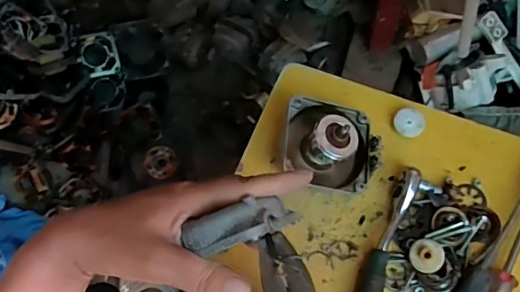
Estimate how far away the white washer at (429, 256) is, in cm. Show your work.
Edges: (408, 256), (445, 256)
Actual size ~ 3.1 cm
Apparent size = 445 - 408 = 37 px
Focal length ~ 490 px
Depth = focal length * actual size / apparent size = 490 * 3.1 / 37 = 41.1 cm
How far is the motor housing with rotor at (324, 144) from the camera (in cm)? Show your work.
Edges: (281, 137), (381, 162)
Actual size ~ 9.4 cm
Apparent size = sqrt((381 - 281)**2 + (162 - 137)**2) = 103 px
Depth = focal length * actual size / apparent size = 490 * 9.4 / 103 = 44.7 cm
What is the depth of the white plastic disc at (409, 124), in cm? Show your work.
Edges: (392, 122), (425, 122)
Actual size ~ 3.1 cm
Apparent size = 425 - 392 = 33 px
Depth = focal length * actual size / apparent size = 490 * 3.1 / 33 = 46.0 cm
